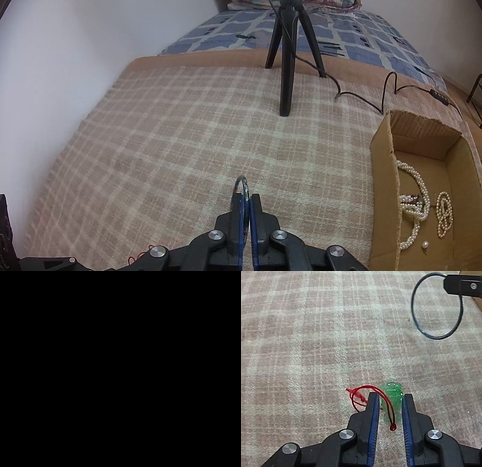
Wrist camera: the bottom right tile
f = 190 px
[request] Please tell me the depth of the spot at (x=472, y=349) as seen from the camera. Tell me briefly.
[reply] The spot at (x=472, y=349) sits 0.210 m from the camera.
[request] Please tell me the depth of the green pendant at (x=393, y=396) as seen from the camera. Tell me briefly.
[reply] The green pendant at (x=393, y=396) sits 0.124 m from the camera.
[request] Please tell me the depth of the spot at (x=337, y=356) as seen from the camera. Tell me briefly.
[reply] The spot at (x=337, y=356) sits 0.190 m from the camera.
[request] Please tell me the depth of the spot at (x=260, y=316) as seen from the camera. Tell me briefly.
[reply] The spot at (x=260, y=316) sits 0.203 m from the camera.
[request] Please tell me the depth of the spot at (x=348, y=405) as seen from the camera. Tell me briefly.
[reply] The spot at (x=348, y=405) sits 0.169 m from the camera.
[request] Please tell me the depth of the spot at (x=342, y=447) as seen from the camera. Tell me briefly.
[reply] The spot at (x=342, y=447) sits 0.075 m from the camera.
